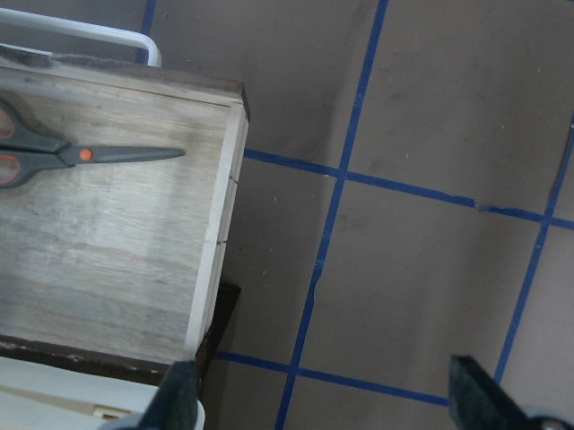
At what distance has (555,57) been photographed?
45.0 cm

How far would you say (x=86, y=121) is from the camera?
359 millimetres

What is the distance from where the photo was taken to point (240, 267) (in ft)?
1.575

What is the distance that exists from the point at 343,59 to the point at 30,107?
308 mm

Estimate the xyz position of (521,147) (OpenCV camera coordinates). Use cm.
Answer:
(25.9, -7.7, 46.1)

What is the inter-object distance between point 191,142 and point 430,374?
1.249 ft

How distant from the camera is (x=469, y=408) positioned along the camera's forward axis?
0.128m

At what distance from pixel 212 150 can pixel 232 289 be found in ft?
0.601

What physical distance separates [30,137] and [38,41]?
0.175 metres

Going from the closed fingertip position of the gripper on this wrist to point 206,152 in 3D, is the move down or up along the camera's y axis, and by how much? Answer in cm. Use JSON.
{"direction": "up", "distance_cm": 11.3}

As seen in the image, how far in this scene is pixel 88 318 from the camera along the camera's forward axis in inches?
13.92

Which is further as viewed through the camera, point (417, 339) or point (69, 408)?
point (417, 339)

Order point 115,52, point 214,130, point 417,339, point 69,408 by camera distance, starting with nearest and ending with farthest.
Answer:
1. point 69,408
2. point 214,130
3. point 115,52
4. point 417,339

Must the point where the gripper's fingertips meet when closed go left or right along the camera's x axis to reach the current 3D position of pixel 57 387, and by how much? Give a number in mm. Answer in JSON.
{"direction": "left", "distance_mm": 152}

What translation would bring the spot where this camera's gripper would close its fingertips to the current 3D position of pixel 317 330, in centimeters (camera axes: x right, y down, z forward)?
(2.3, 7.5, 32.7)

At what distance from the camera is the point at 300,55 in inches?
17.77

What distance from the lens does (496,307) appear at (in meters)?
0.483

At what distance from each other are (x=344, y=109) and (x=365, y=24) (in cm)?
9.2

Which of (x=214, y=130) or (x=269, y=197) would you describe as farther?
(x=269, y=197)

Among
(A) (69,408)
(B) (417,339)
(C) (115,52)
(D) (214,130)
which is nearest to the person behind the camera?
(A) (69,408)

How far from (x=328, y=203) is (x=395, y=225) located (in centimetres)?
7.9

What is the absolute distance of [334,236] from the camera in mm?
475

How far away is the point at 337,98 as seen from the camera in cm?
45.6

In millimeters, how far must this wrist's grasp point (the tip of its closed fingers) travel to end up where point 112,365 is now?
171

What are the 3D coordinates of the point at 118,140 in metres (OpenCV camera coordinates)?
(-0.146, -0.066, 0.359)

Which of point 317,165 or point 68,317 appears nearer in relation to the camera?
point 68,317

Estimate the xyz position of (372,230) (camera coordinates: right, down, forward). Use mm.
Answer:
(96, 16, 474)
